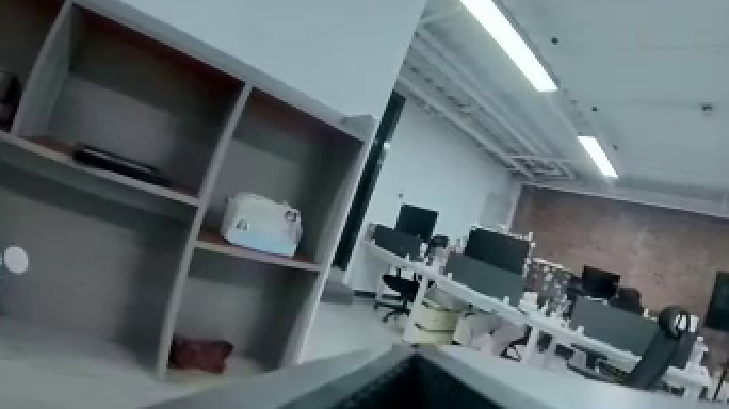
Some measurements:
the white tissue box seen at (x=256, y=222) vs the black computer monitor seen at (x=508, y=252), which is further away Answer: the black computer monitor
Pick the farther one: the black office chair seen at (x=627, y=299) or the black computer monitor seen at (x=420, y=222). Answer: the black computer monitor
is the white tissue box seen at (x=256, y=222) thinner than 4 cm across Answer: no
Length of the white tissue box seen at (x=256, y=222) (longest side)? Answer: 15.2 cm
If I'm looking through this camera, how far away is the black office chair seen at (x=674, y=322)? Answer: 129.9 cm
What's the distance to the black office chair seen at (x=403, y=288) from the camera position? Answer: 366.9 cm
